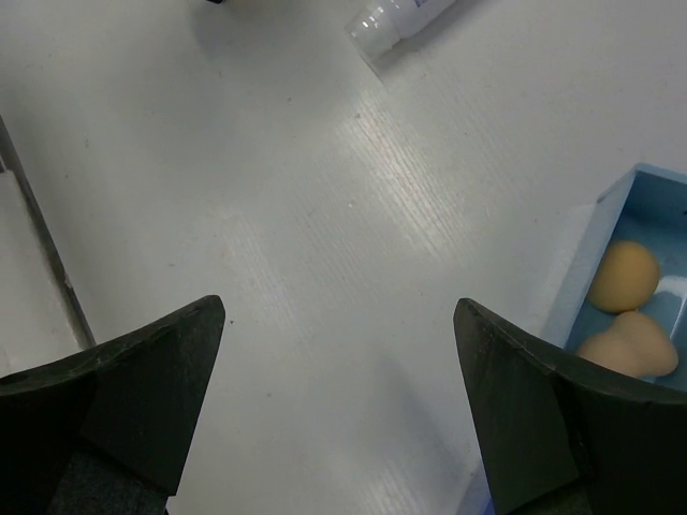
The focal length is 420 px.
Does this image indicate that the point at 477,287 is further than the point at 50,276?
No

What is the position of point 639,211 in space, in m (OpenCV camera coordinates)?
(0.177, -0.026, 0.257)

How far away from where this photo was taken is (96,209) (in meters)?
0.408

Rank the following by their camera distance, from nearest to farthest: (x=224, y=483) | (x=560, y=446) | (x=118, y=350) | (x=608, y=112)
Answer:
(x=560, y=446) → (x=118, y=350) → (x=608, y=112) → (x=224, y=483)

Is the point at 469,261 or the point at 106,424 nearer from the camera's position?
the point at 106,424

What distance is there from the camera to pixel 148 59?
404mm

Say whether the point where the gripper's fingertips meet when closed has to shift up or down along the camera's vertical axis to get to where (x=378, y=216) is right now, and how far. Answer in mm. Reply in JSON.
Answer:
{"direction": "up", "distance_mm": 48}

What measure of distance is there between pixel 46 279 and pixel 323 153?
30.7cm

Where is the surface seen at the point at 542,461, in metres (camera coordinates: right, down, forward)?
(0.037, 0.040, 0.081)

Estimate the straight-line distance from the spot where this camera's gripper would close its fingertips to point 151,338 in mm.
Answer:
64

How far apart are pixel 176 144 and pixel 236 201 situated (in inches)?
3.43

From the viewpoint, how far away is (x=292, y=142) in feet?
1.150

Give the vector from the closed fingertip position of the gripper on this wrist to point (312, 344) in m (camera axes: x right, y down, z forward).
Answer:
(-0.026, 0.052, 0.181)

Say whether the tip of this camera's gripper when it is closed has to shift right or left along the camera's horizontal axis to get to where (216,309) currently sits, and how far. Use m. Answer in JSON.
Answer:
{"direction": "left", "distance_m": 0.041}

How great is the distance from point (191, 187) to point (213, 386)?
175 mm

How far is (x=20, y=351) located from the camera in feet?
1.363

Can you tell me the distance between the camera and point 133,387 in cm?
9.1

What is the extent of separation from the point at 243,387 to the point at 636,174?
0.308m

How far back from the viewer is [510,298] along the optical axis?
291 mm

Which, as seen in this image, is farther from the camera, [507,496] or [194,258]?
[194,258]

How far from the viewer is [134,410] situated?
0.091 metres

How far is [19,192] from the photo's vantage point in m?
0.436

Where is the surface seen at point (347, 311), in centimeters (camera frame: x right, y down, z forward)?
(-0.4, 4.4, 32.4)

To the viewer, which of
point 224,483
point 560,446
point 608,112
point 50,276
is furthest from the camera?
point 50,276

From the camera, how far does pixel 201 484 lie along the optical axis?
349 millimetres

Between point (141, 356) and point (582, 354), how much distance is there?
24.1cm

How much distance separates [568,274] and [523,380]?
216 millimetres
